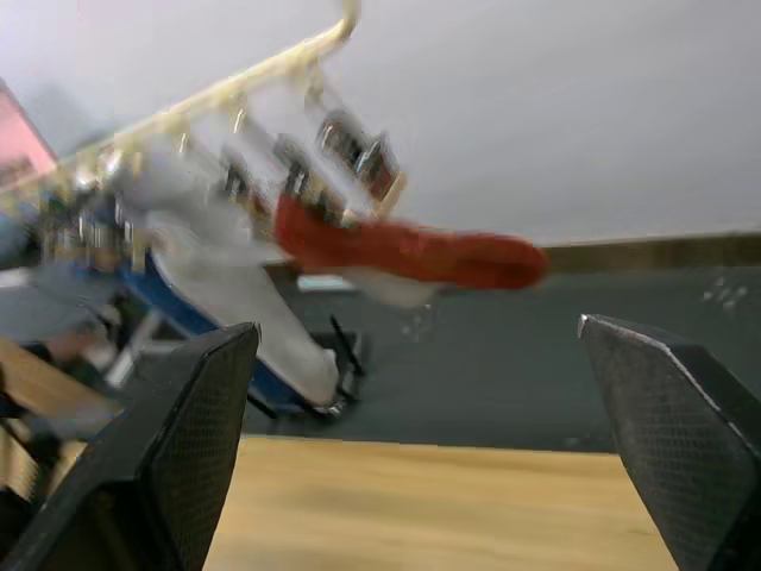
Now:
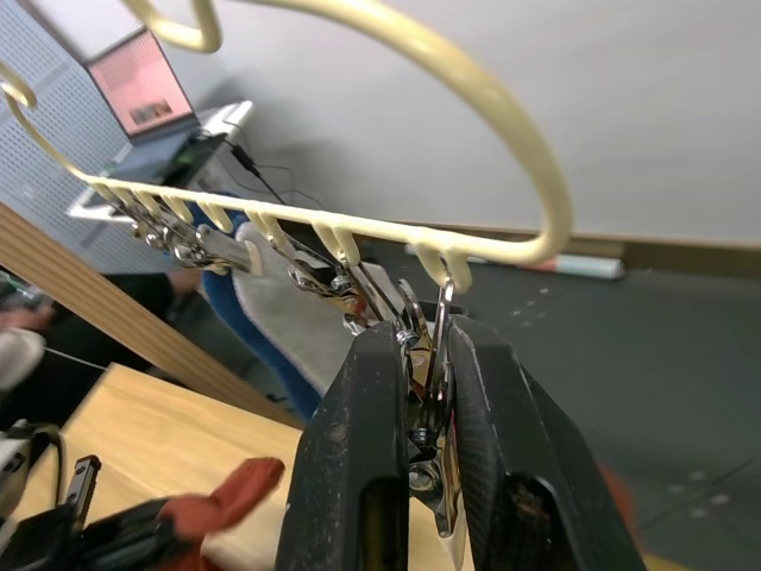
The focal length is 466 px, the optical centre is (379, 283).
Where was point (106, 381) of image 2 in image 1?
out of view
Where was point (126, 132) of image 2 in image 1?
out of view
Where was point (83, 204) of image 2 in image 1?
out of view
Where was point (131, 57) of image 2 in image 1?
out of view
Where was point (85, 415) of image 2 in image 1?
out of view
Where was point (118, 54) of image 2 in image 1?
out of view
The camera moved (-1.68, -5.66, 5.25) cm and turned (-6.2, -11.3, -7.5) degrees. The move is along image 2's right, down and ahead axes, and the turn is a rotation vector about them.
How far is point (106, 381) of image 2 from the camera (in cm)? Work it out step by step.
Same point in image 1: out of view, so can't triangulate
Depth ≈ 60.1 cm
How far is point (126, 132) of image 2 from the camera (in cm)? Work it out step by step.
Same point in image 1: out of view, so can't triangulate
Depth ≈ 136.3 cm
